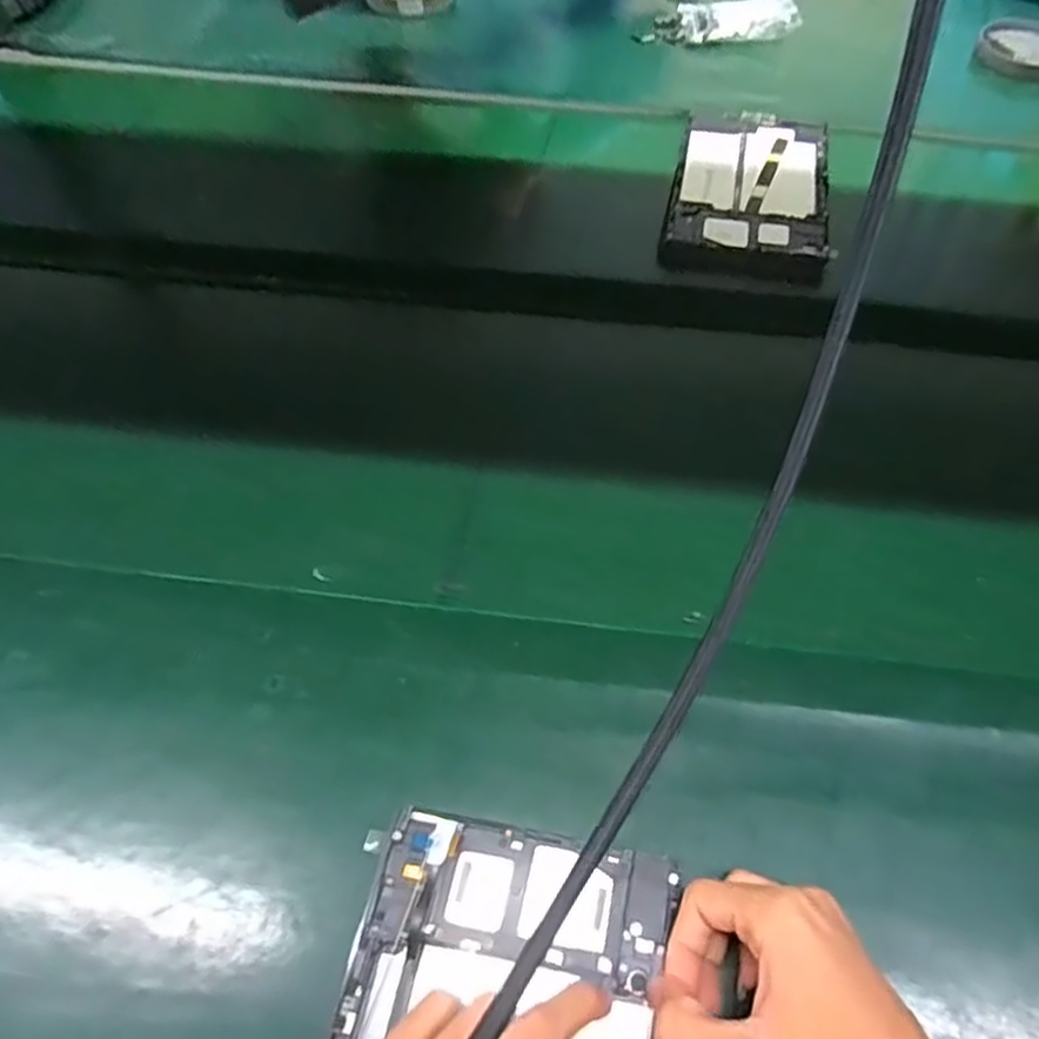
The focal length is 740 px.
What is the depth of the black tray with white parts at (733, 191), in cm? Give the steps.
Endpoints: (657, 253), (833, 253)
Actual span ≈ 18.0 cm
Span in pixels = 833 - 657 = 176 px
Depth = focal length · actual span / span in pixels = 740 · 18.0 / 176 = 75.7 cm
